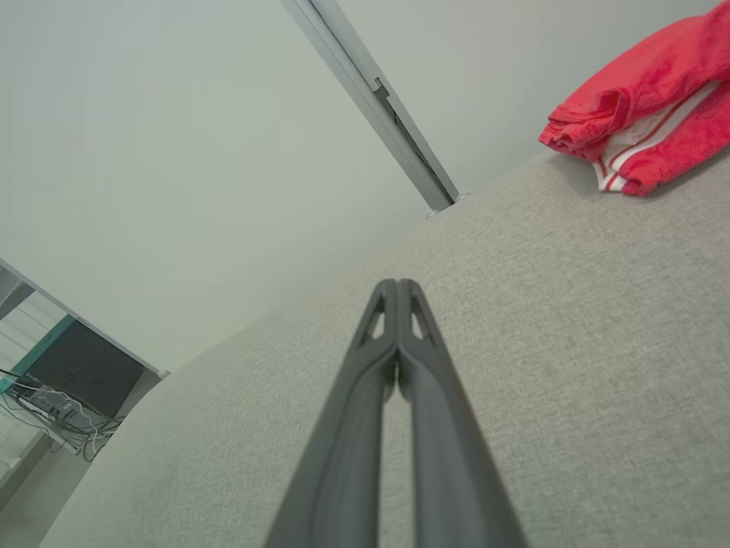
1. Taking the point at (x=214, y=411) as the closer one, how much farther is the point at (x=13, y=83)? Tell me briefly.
I'd say 12.3 inches.
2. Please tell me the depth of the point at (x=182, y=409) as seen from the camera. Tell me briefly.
Its depth is about 19.5 inches.
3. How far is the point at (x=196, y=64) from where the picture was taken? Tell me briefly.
The camera is 26.1 inches from the point at (x=196, y=64).
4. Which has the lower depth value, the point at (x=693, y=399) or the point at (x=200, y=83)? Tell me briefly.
The point at (x=693, y=399), it seems.
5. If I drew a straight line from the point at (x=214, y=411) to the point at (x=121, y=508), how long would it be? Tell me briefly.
~5.4 inches
